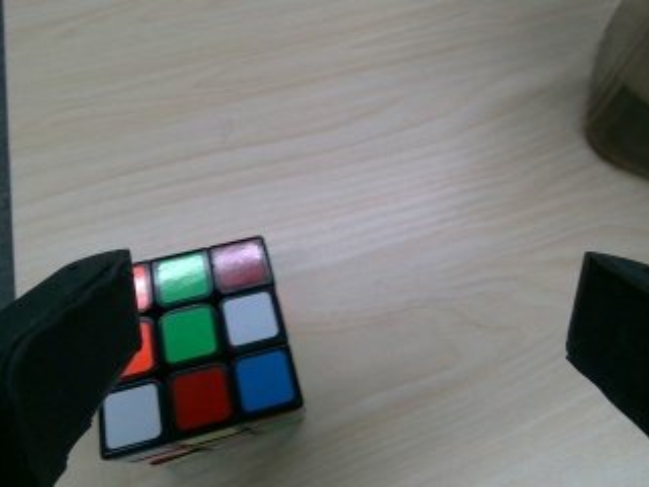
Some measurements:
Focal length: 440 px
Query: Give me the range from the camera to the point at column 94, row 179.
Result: Around 0.221 m
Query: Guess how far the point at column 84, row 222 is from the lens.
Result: Around 0.210 m
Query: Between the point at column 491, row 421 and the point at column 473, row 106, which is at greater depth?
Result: The point at column 473, row 106
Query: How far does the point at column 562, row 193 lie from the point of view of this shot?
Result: Around 0.227 m
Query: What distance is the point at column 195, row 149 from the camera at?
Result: Around 0.232 m
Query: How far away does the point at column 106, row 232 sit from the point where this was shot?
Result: Around 0.208 m
